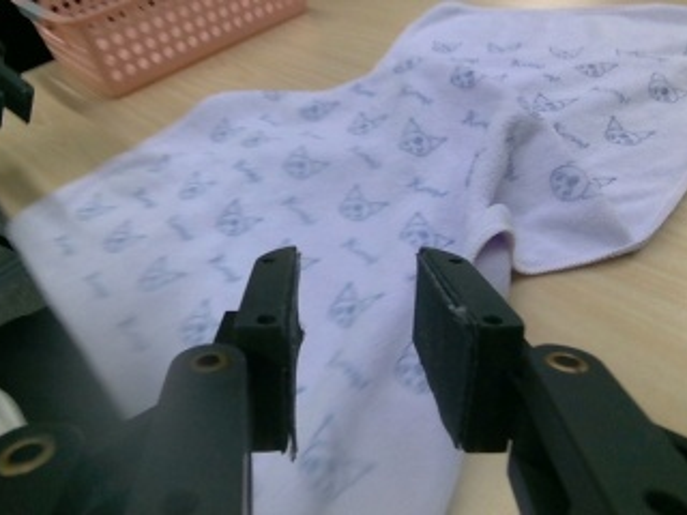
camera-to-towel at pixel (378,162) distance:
0.34 m
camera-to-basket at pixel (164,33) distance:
0.47 m
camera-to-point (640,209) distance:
0.28 m
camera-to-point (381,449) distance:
0.19 m
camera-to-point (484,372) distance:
0.07 m
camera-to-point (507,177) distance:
0.31 m
